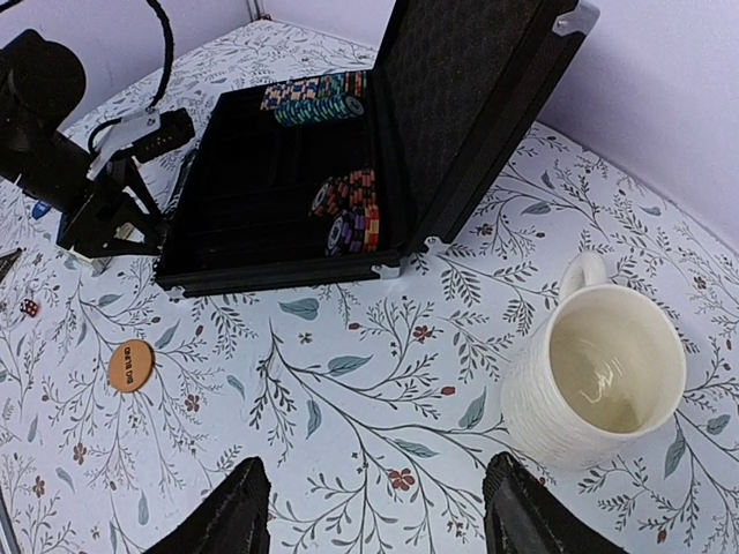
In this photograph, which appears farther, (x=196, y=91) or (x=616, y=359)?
(x=196, y=91)

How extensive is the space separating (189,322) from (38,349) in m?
0.196

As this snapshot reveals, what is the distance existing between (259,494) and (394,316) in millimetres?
215

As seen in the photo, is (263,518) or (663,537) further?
(663,537)

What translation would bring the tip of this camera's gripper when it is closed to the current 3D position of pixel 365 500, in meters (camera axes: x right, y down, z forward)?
(-0.005, 0.092, 0.130)

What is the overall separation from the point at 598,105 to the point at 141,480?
0.563 meters

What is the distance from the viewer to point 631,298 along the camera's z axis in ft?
0.643

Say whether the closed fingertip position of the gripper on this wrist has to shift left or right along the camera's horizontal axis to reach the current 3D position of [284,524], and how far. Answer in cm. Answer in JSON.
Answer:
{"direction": "left", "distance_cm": 5.8}

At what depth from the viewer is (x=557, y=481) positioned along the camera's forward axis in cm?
21.5

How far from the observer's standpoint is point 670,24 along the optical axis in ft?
0.785

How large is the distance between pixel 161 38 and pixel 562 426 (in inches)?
36.16

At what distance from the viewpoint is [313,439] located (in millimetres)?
249

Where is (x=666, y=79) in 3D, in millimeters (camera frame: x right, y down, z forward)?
(290, -192, 278)

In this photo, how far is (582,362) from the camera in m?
0.245

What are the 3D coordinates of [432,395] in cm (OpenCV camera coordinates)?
(4.2, 8.3, 26.0)

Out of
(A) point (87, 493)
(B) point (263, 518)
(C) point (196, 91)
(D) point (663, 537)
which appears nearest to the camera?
(B) point (263, 518)

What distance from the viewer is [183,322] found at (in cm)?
30.8

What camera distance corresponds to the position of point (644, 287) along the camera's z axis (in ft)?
0.940

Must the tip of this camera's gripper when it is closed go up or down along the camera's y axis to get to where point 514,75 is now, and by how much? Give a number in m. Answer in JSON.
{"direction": "up", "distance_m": 0.150}

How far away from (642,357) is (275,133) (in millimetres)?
403

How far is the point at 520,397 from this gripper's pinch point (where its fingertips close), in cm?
14.3

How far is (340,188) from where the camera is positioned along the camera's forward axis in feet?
1.060

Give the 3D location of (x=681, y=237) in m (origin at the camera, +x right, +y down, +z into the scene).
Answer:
(0.314, -0.038, 0.312)

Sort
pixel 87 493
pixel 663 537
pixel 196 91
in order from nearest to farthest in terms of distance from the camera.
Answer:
pixel 663 537, pixel 87 493, pixel 196 91

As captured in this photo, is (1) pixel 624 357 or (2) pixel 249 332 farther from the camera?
(2) pixel 249 332

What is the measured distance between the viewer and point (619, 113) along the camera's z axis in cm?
34.7

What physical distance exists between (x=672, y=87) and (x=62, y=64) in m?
0.510
